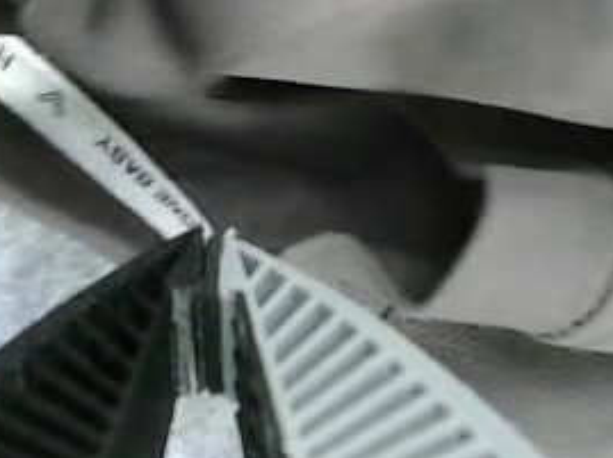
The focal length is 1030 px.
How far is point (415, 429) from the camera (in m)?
0.09
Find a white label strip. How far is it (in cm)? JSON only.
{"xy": [67, 128], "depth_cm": 17.4}
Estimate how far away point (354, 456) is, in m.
0.09
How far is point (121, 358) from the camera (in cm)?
10.8
